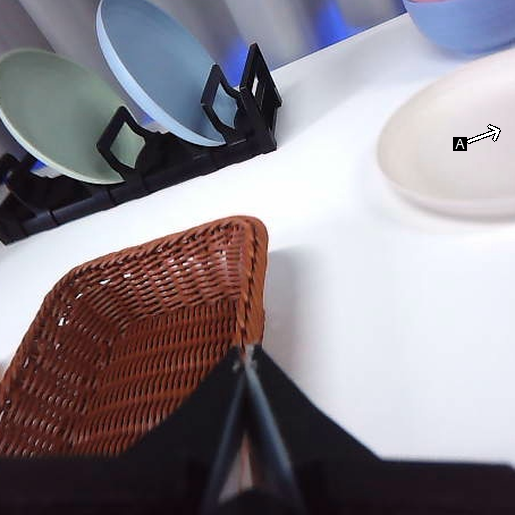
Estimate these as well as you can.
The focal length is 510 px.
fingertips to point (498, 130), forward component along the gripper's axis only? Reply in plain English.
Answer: About 31.8cm.
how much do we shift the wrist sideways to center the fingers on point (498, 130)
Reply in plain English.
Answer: Estimate: 20.2cm right.
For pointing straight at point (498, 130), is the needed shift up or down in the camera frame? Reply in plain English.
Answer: Looks like up.
